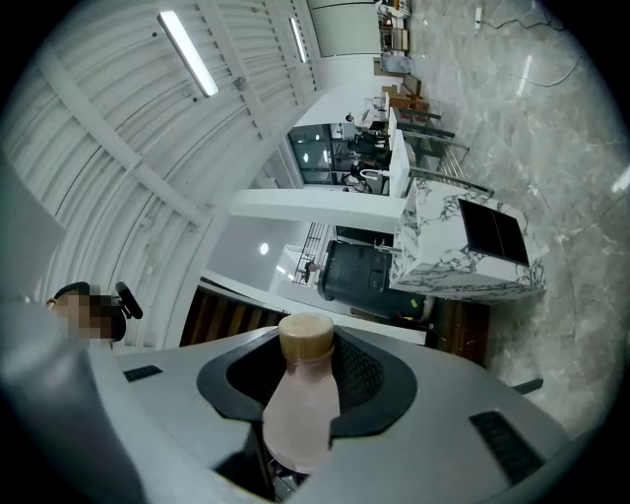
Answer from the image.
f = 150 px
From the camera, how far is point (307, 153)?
approx. 5.995 meters
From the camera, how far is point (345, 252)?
approx. 1.366 meters
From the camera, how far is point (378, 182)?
approx. 2.187 meters
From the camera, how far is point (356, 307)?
approx. 1.312 meters
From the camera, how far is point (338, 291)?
approx. 1.249 meters
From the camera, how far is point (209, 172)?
approx. 1.578 meters
